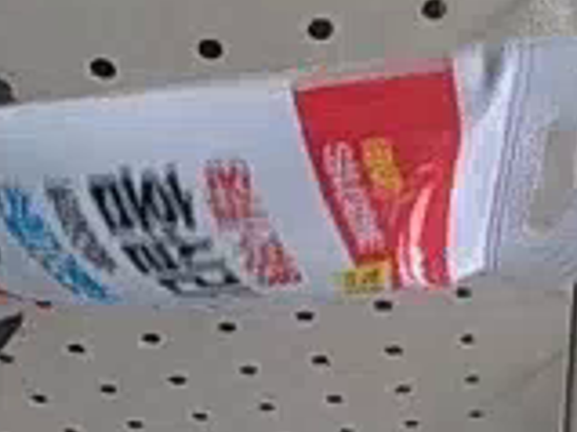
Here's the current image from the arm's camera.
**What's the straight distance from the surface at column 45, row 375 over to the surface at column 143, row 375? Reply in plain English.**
approx 37 millimeters

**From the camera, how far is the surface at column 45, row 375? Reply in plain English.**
It's roughly 312 millimeters from the lens.

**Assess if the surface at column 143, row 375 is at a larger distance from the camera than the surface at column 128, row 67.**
Yes

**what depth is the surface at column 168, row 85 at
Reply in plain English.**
213 millimeters, roughly.

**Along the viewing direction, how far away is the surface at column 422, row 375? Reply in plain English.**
315 millimeters from the camera.

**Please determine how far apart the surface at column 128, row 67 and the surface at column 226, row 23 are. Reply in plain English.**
roughly 29 millimeters

